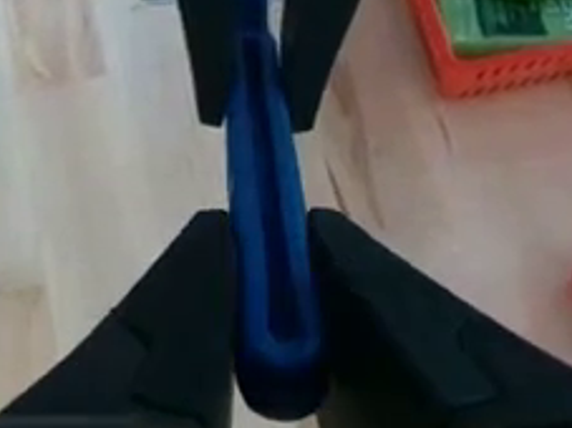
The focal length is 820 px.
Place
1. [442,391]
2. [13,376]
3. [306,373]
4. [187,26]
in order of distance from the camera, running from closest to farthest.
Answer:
[442,391] < [306,373] < [187,26] < [13,376]

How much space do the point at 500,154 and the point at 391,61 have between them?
0.214ft

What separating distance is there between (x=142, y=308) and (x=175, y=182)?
0.29 metres

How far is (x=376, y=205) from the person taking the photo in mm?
366

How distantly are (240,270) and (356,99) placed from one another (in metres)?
0.30

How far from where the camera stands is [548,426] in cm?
4.8

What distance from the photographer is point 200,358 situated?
0.07 m

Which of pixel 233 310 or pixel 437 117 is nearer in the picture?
pixel 233 310

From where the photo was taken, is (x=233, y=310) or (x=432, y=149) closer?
(x=233, y=310)

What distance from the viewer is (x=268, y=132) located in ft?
0.39

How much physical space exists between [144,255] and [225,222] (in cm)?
25.7

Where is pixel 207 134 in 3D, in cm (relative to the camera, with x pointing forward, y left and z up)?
(37.3, 3.6, 3.7)

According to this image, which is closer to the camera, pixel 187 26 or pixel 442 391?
pixel 442 391

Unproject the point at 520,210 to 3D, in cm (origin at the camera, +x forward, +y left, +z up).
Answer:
(36.9, -10.0, 0.3)

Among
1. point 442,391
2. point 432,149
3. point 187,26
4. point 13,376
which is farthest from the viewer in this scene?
point 432,149

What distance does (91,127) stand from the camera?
371 mm

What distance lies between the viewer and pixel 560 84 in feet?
1.28

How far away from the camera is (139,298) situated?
79mm

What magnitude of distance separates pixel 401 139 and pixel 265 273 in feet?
0.95

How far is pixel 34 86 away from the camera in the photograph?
37.6 cm

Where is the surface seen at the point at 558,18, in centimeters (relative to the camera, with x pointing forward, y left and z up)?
(36.8, -12.0, 8.7)

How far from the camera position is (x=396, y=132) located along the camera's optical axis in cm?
37.8

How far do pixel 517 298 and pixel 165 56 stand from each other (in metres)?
0.19
